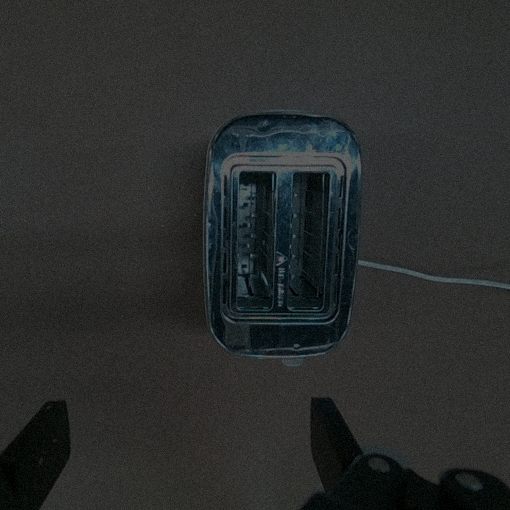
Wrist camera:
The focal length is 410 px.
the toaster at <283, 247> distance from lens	0.41 metres
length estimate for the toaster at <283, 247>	0.25 metres
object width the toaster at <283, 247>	0.15 metres
